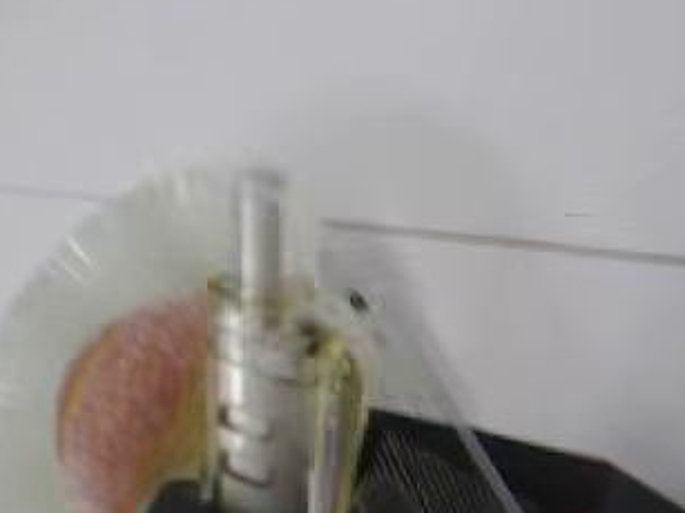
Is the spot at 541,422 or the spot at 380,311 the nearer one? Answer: The spot at 541,422.
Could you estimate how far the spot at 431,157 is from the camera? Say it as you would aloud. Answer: Four hundred seventy millimetres.
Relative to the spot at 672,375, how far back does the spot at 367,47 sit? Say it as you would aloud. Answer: One hundred forty-three millimetres.
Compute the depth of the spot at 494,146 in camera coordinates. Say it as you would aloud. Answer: Four hundred fifty-four millimetres.
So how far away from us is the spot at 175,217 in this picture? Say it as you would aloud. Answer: Four hundred eighty-nine millimetres.
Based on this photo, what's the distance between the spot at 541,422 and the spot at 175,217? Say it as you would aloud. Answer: One hundred ninety millimetres.
